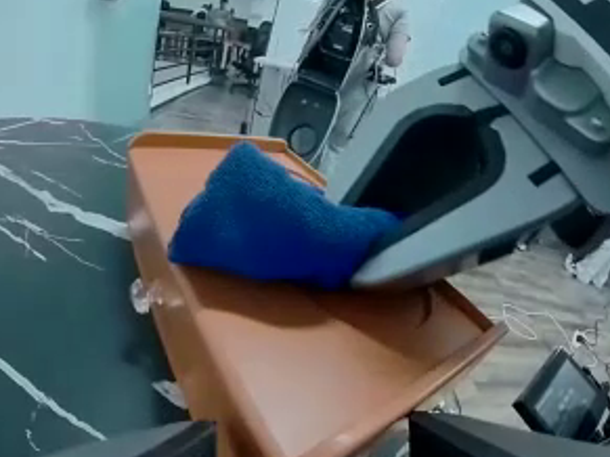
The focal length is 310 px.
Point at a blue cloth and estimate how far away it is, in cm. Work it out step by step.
Position in the image: (256, 221)
Endpoints: (198, 195), (352, 272)
Apparent span = sqrt((352 - 198)**2 + (272 - 195)**2) = 172 px
Physical span ~ 6.8 cm
Distance from the camera = focal length * physical span / apparent span = 310 * 6.8 / 172 = 12.3 cm
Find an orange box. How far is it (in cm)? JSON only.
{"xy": [305, 374], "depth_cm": 10.5}
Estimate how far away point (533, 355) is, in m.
1.380
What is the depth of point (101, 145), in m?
0.368
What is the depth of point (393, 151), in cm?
14.1
